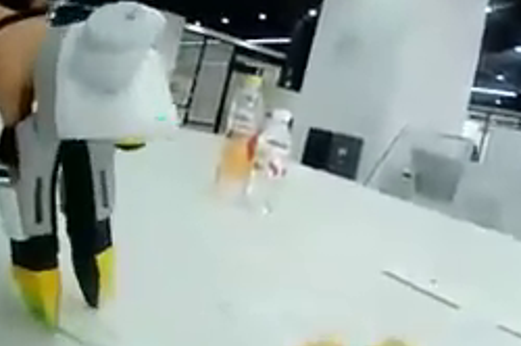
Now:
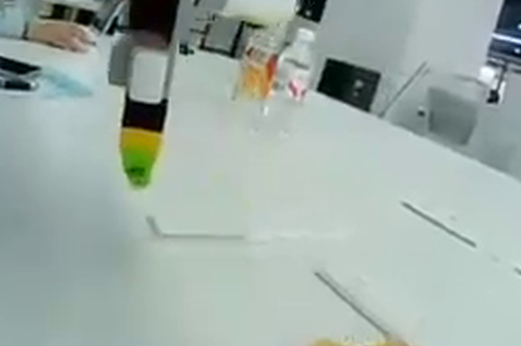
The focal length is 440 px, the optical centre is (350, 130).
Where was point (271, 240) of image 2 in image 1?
[256, 318]
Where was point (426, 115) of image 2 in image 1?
[411, 177]
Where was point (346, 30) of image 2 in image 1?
[326, 99]
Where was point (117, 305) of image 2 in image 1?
out of view
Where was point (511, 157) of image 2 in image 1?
[497, 211]
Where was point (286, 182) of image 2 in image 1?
[270, 259]
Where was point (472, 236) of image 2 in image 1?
[454, 297]
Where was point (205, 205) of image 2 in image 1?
[192, 287]
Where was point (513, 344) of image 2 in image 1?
out of view
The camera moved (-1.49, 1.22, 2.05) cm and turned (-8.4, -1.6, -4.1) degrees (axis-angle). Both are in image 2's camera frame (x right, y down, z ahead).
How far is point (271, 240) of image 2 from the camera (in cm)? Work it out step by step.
Same point in image 1: (256, 318)
Lens distortion: too large to triangulate
Depth ~ 33.0 cm
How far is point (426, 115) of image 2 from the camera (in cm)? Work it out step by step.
Same point in image 1: (411, 177)
Lens distortion: small
With the camera's turn undone = (411, 177) rotated by (8.4, 1.6, 4.1) degrees = (422, 117)
Shift in x = 422 - 426 = -4 px, too small to triangulate
Depth ~ 260.7 cm
